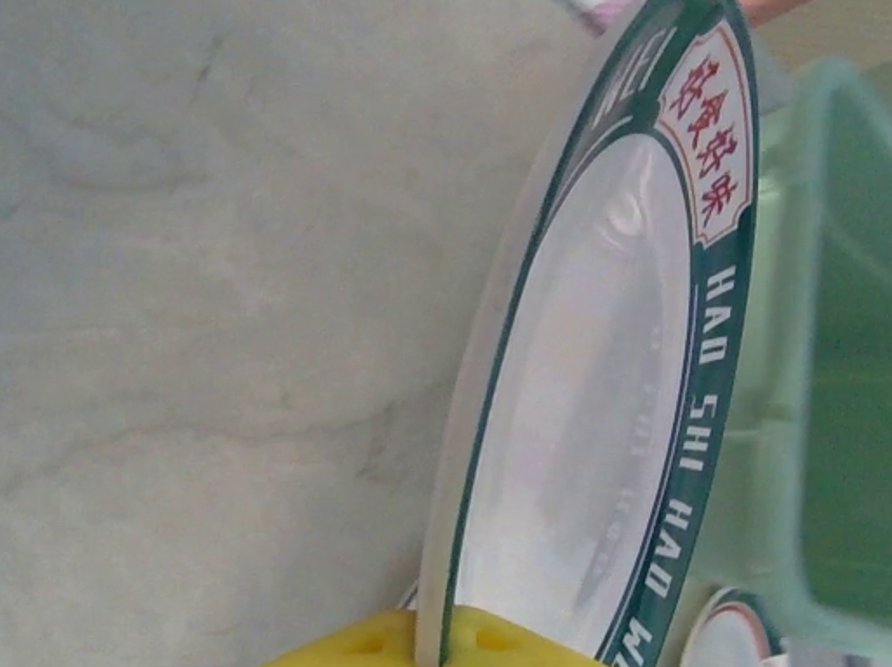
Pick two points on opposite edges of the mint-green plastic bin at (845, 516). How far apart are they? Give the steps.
Real size ≈ 24.8 cm
Edge pixels: (840, 63), (840, 648)
Size in the image = 648 - 63 = 585 px
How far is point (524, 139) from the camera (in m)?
0.449
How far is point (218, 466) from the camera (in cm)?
31.0
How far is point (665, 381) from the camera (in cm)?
19.6
